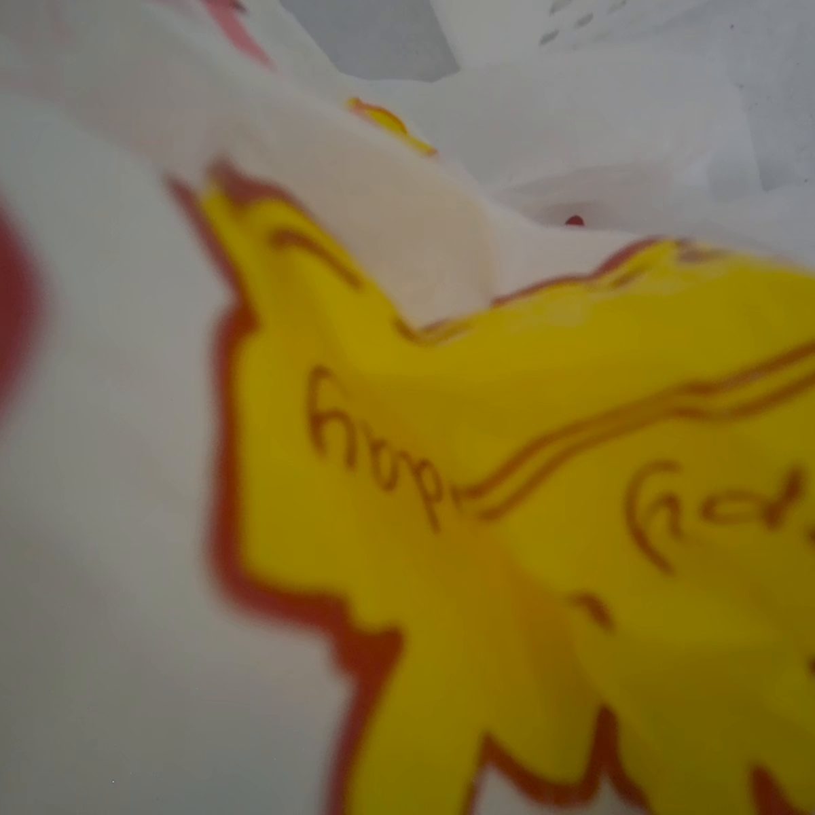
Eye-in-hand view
Is 10 inches more than the distance from the fingertips to the white perforated plastic basket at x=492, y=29? Yes
